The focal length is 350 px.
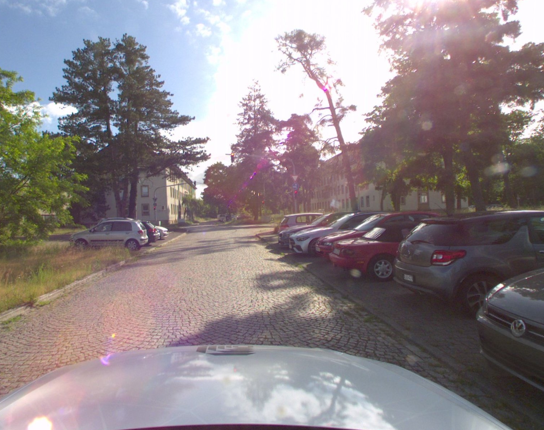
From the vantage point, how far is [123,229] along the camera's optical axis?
1604 centimetres

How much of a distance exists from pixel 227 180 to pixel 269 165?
18.9 m

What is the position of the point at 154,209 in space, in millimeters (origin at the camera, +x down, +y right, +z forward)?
(-1132, -22502, 63285)

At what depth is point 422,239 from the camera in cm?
589

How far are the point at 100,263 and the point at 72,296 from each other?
11.8 feet

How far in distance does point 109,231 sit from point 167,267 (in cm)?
728

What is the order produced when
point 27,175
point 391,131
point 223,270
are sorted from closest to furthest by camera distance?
point 223,270
point 27,175
point 391,131

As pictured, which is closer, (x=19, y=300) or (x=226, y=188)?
(x=19, y=300)

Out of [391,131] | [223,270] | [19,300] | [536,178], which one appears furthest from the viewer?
[536,178]

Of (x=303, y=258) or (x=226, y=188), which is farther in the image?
(x=226, y=188)

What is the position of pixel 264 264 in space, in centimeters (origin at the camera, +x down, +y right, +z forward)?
(149, -30, 1073)

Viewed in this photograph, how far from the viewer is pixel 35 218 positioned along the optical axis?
13.7 metres

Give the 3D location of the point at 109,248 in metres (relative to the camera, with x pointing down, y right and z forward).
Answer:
(1.34, -6.68, 13.40)

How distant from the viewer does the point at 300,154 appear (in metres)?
55.2

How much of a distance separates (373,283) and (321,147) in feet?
96.3

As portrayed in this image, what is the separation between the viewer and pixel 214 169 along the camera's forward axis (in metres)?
74.3

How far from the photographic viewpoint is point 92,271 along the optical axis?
31.2 ft

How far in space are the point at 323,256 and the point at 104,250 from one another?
8.49 meters

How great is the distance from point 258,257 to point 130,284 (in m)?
5.33

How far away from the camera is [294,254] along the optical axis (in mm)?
13496

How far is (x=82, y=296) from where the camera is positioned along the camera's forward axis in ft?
22.6

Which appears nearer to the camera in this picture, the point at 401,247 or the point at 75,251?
the point at 401,247

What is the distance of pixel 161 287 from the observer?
731 cm
